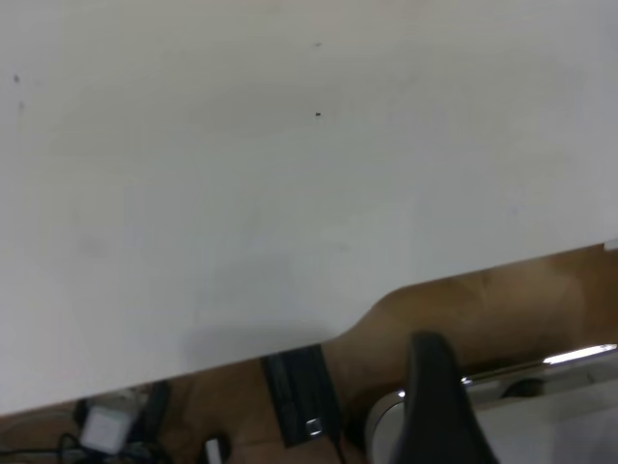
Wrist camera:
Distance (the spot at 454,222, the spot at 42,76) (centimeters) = 31
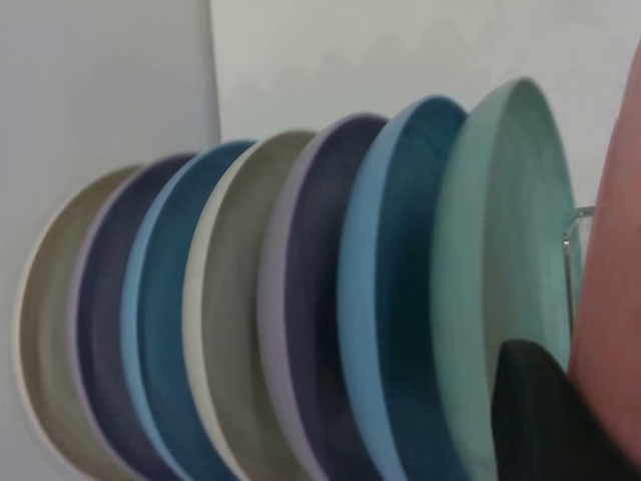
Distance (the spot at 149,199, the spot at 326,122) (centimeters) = 17
